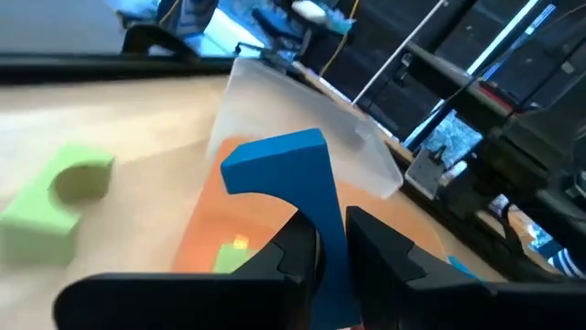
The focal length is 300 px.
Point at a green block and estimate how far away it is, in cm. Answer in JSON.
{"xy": [39, 220], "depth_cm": 13.7}
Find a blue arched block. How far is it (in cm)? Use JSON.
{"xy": [277, 166], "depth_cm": 8.2}
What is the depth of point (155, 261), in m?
0.181
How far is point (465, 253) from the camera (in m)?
0.385
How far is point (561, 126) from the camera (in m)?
0.336
